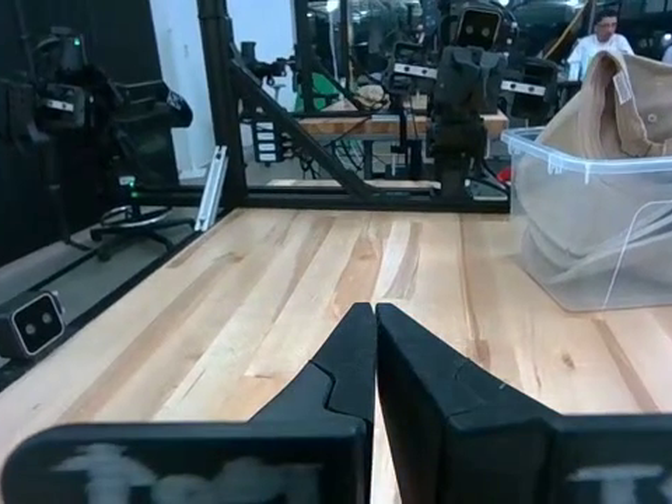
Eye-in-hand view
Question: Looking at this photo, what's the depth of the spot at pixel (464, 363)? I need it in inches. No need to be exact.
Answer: Looks like 3 inches.

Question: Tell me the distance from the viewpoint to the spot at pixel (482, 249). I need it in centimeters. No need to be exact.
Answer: I'd say 57 centimeters.

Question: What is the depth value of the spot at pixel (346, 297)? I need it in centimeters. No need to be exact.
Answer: Approximately 48 centimeters.

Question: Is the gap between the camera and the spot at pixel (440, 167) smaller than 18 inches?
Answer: No

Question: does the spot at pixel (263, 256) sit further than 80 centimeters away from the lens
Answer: No

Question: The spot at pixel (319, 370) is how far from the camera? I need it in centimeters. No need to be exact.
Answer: Estimated at 7 centimeters.

